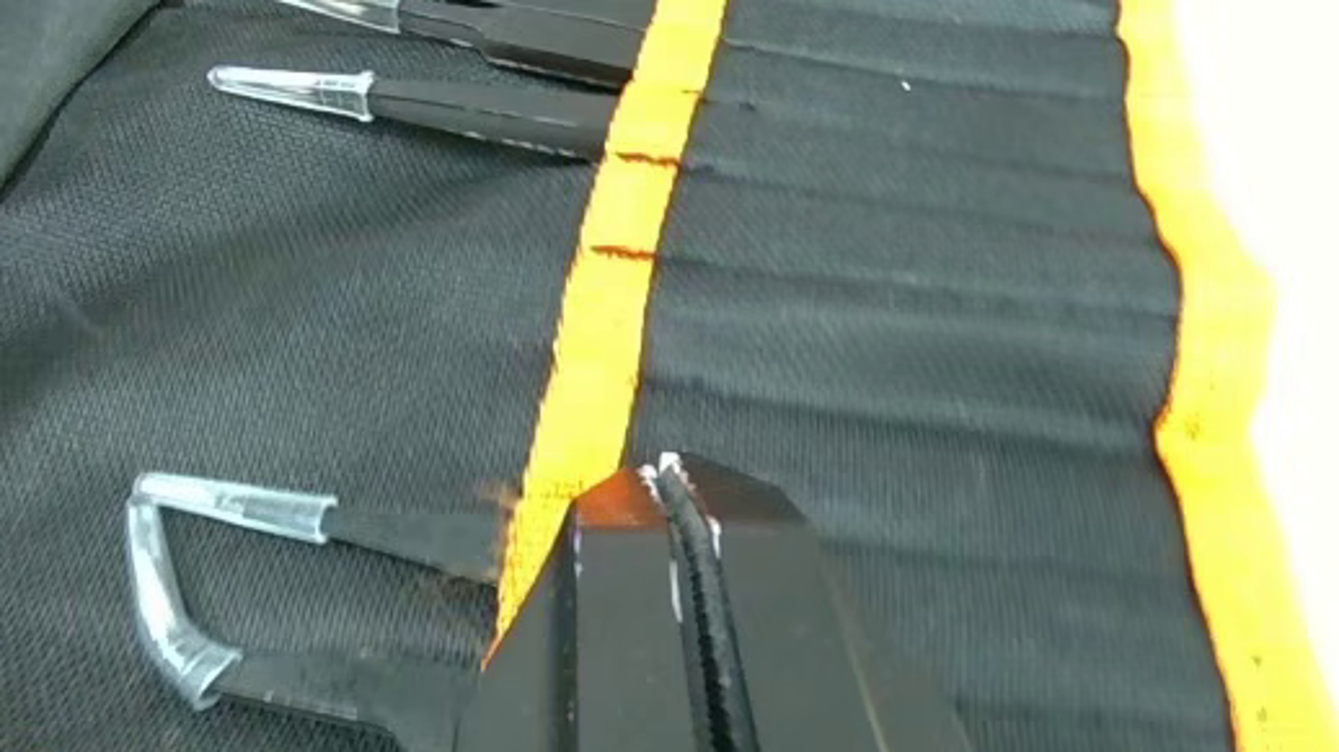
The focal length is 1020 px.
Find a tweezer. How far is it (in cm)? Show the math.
Position in the image: (567, 122)
Endpoints: (234, 94), (608, 127)
Size in the image = √((608 − 234)² + (127 − 94)²) = 375 px
Physical size ≈ 5.6 cm
Depth = focal length × physical size ÷ size in the image = 1020 × 5.6 ÷ 375 = 15.2 cm
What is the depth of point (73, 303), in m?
0.126
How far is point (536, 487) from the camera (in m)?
0.108
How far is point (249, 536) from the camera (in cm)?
10.7
